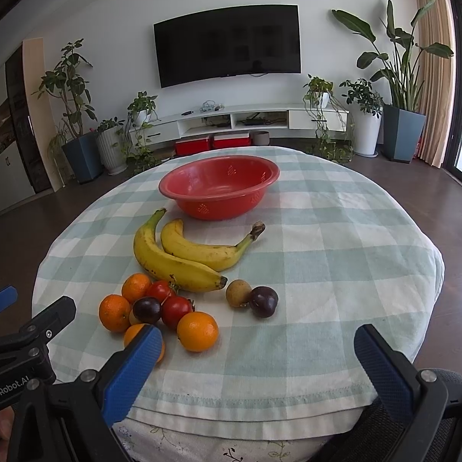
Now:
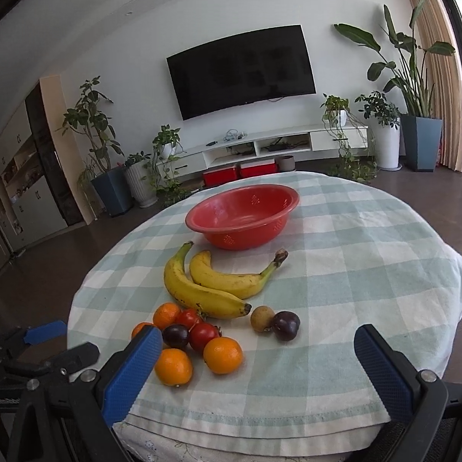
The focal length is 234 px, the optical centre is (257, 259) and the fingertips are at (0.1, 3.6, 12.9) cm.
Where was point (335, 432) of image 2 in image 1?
[318, 415]
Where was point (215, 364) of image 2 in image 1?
[190, 341]
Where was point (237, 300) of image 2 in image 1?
[212, 273]
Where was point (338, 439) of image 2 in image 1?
[322, 422]
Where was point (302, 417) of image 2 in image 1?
[283, 399]
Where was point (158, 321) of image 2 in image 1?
[127, 294]
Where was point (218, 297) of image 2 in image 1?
[192, 269]
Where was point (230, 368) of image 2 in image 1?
[205, 346]
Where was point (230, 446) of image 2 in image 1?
[209, 430]
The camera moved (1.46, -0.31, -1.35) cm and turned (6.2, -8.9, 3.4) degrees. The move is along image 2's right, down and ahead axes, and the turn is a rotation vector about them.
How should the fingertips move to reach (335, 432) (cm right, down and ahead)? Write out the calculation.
Match in image 1: (318, 415)
Lens distortion: too large to triangulate
Estimated depth ~ 13.4 cm
Right of the camera ~ 5.9 cm
Down from the camera ~ 13.1 cm
Offset = (right, down, depth) - fingertips = (5.9, 13.1, 13.4) - (0.1, 3.6, 12.9) = (5.8, 9.5, 0.5) cm
Between the fingers? no
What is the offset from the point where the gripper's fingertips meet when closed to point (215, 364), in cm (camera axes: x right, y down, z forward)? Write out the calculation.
Match in image 1: (190, 341)
Lens distortion: too large to triangulate
Estimated depth ~ 19.7 cm
Right of the camera ~ -3.8 cm
Down from the camera ~ 9.6 cm
Offset = (right, down, depth) - fingertips = (-3.8, 9.6, 19.7) - (0.1, 3.6, 12.9) = (-3.9, 6.0, 6.8) cm
Between the fingers? no
